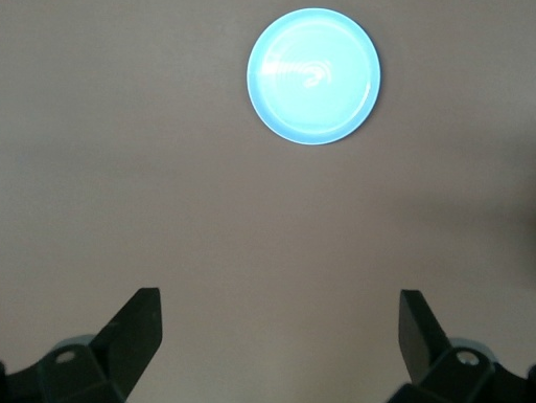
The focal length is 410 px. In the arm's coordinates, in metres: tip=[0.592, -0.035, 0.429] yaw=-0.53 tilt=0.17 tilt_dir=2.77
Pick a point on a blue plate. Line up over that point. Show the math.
Blue plate: pixel (315, 70)
Spot straight below the gripper: (347, 168)
Gap right in the picture ~ -0.043 m
Gap up in the picture ~ 0.139 m
Picture right, in the arm's axes = (cos(yaw), sin(yaw)) = (cos(-0.53), sin(-0.53)) = (0.863, -0.506)
Picture up, in the arm's axes = (-sin(yaw), cos(yaw)) = (0.506, 0.863)
Move = gap right * picture right + gap up * picture up = -0.043 * (0.863, -0.506) + 0.139 * (0.506, 0.863) = (0.033, 0.142) m
Goal = tip + move = (0.592, -0.035) + (0.033, 0.142) = (0.625, 0.107) m
Distance to move = sqrt(0.033**2 + 0.142**2) = 0.146 m
Lined up already (within 0.02 m)? 0.146 >= 0.02, so no
